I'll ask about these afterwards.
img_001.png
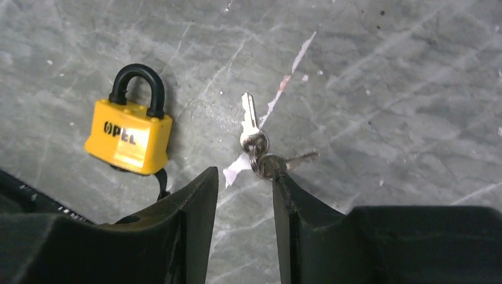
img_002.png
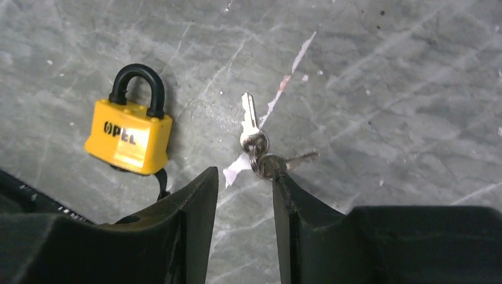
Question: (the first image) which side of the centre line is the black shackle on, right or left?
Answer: Left.

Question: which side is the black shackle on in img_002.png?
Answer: Left.

